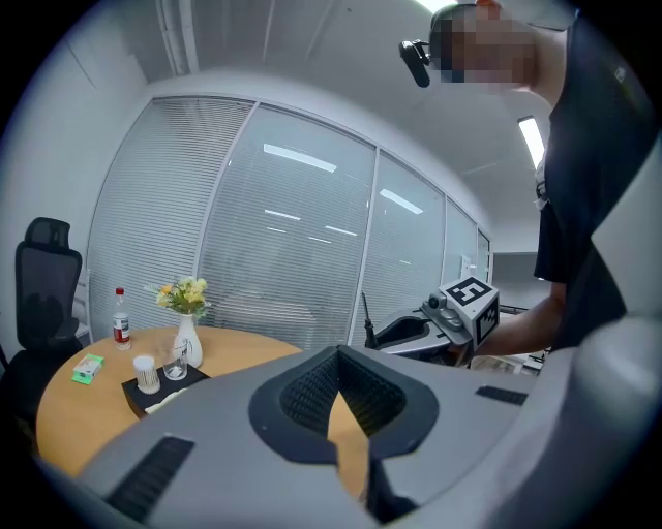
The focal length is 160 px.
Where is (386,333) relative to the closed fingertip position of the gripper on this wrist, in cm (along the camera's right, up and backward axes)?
(7.3, -4.9, -10.6)

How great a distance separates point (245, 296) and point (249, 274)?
0.456 ft

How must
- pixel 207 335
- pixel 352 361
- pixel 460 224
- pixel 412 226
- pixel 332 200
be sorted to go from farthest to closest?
1. pixel 460 224
2. pixel 412 226
3. pixel 332 200
4. pixel 207 335
5. pixel 352 361

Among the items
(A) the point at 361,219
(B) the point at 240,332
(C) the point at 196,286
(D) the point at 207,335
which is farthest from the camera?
(A) the point at 361,219

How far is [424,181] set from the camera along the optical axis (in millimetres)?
1494

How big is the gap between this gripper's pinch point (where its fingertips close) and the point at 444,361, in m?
0.20

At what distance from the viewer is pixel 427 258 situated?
4.820 feet

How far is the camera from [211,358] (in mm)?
474

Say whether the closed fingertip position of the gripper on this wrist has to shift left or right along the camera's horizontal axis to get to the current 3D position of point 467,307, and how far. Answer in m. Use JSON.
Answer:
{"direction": "right", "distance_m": 0.171}

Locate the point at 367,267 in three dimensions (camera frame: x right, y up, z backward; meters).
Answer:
(0.274, -0.017, -1.192)

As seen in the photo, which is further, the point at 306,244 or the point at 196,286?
the point at 306,244

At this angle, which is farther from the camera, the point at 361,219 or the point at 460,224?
the point at 460,224

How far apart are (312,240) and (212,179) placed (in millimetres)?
796

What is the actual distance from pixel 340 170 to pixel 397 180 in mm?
606

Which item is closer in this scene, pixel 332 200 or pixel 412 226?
pixel 332 200

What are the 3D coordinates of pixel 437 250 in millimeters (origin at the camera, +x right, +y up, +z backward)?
(1156, 160, -1535)

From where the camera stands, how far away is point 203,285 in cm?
47.8

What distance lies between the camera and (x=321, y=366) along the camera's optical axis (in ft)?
0.27

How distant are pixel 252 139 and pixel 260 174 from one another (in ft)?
1.00

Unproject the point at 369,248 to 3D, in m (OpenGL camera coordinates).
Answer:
(0.293, 0.129, -1.197)

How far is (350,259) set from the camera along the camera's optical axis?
113.9cm

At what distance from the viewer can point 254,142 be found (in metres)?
0.88

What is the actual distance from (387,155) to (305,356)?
1736 millimetres

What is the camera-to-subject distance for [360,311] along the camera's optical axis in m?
1.17

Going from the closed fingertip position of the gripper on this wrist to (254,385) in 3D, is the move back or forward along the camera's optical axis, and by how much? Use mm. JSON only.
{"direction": "back", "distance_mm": 55}

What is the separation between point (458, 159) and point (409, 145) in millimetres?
1147

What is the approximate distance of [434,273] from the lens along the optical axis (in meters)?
1.52
